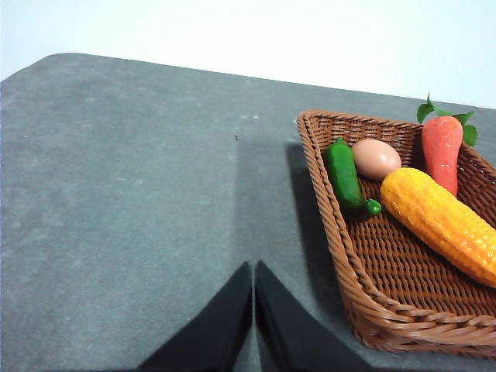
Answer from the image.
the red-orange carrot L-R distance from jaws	right: 20.0 cm
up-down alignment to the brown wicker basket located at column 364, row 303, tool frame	down: 5.5 cm
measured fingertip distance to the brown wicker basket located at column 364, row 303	9.6 cm
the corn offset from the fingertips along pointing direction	16.0 cm
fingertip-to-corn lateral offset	right: 15.5 cm
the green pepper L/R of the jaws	right
